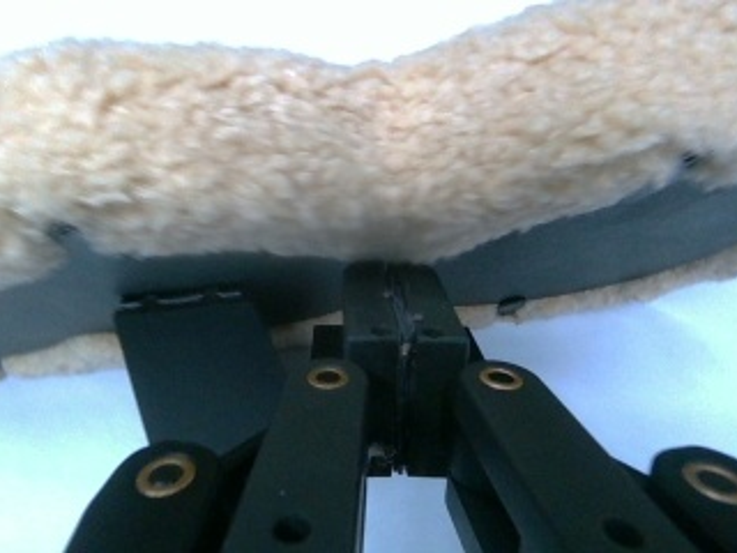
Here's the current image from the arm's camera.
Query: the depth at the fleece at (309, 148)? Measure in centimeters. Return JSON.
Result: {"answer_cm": 7.5}
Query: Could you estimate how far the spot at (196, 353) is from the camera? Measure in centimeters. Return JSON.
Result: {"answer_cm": 11.1}
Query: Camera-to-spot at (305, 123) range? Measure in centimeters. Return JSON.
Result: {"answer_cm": 7.5}
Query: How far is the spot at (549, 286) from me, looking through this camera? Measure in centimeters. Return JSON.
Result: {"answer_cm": 17.0}
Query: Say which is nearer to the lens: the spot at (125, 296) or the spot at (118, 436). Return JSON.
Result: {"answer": "spot at (125, 296)"}
